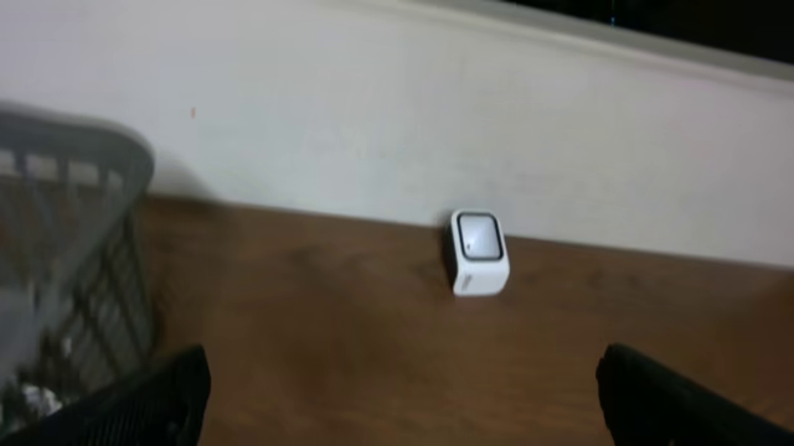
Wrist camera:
hand lateral shift for the grey basket @ <76, 166>: Left 0.295 meters
end effector to the grey basket @ <76, 166> axial: 0.277 meters
